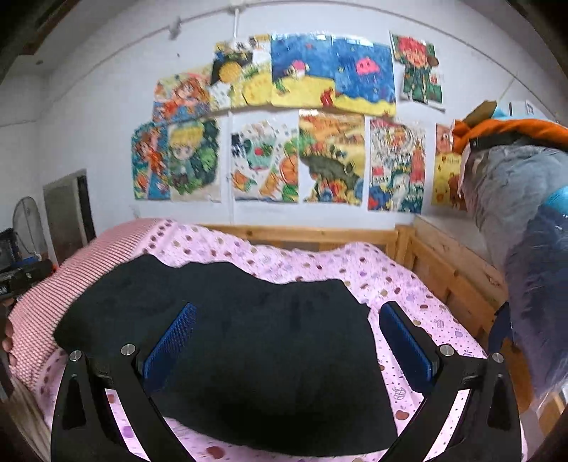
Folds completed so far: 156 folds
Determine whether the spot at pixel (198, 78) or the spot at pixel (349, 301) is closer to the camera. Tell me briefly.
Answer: That would be the spot at pixel (349, 301).
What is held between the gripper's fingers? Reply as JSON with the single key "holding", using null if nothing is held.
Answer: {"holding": null}
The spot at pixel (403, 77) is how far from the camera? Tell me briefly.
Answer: Maybe 24.6 in.
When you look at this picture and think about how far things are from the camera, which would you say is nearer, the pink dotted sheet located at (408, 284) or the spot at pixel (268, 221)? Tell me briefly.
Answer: The pink dotted sheet located at (408, 284) is closest.
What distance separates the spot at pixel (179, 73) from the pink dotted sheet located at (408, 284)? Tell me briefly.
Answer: I'd say 46.6 in.
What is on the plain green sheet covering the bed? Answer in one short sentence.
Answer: The sheet is pink with a floral pattern, not plain green, and a black cloth item lies on it.
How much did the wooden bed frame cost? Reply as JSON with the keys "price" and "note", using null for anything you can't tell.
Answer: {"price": null, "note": "The photo does not show what the bed frame cost."}
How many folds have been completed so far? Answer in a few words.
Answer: 156 folds
